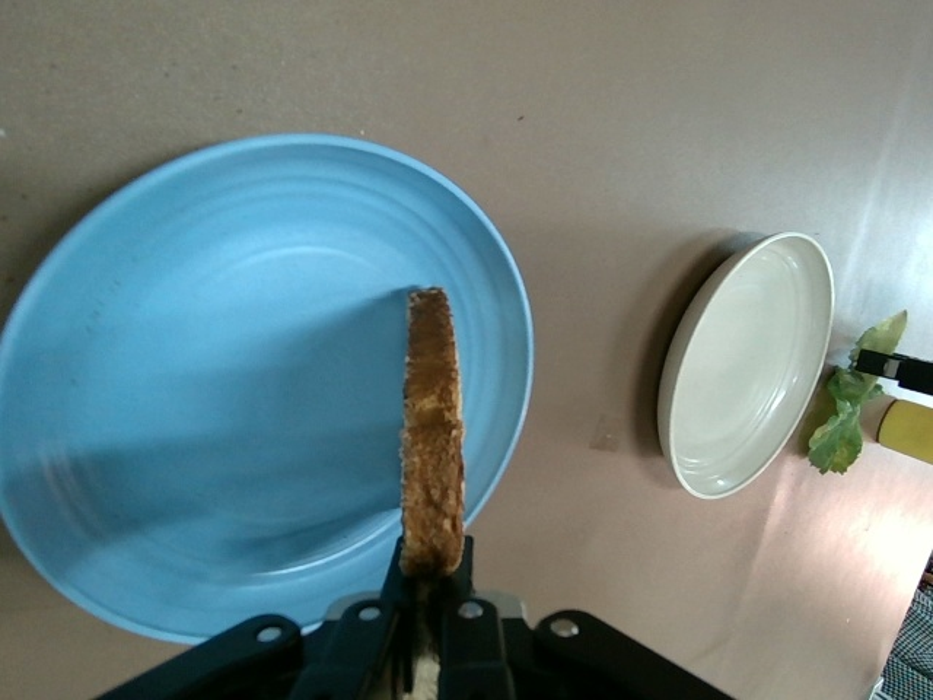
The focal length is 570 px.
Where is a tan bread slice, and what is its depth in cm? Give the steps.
Location: (432, 433)
Opposite edges: (403, 432), (462, 432)
Size in the image = 462 - 403 = 59 px
Physical size ≈ 1.5 cm
Distance = focal length × physical size / size in the image = 570 × 1.5 / 59 = 14.5 cm
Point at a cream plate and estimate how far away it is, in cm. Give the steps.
Location: (747, 353)
Opposite edges: (690, 491), (796, 234)
Size in the image = √((796 - 690)² + (491 - 234)²) = 278 px
Physical size ≈ 19.5 cm
Distance = focal length × physical size / size in the image = 570 × 19.5 / 278 = 40.0 cm
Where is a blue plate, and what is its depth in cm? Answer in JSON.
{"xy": [201, 349], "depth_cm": 19.9}
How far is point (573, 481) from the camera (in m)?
0.360
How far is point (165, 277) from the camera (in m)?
0.185
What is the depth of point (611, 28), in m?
0.272
